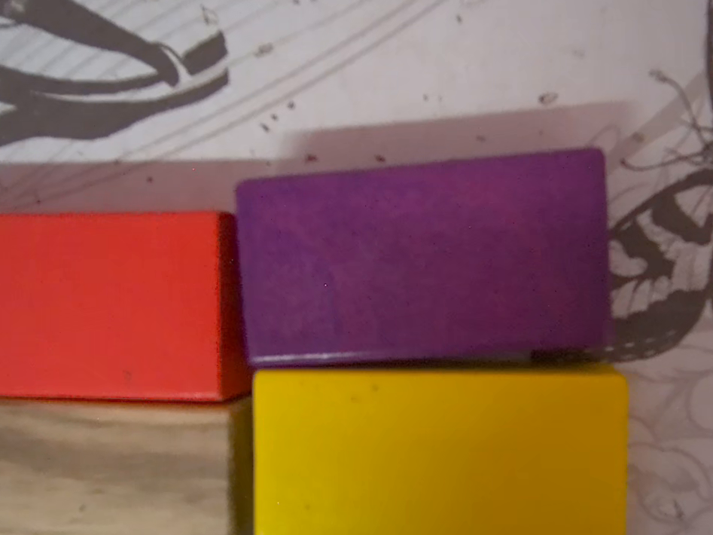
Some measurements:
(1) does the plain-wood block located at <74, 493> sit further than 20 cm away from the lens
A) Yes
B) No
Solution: B) No
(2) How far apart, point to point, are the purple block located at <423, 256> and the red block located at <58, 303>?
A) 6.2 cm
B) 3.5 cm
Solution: A) 6.2 cm
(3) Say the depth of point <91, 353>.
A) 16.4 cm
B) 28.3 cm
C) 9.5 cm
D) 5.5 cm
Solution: C) 9.5 cm
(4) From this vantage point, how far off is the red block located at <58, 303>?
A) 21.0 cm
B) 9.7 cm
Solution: B) 9.7 cm
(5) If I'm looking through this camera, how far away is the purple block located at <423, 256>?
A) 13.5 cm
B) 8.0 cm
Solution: B) 8.0 cm
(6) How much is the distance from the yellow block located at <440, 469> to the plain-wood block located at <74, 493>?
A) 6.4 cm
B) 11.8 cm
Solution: A) 6.4 cm
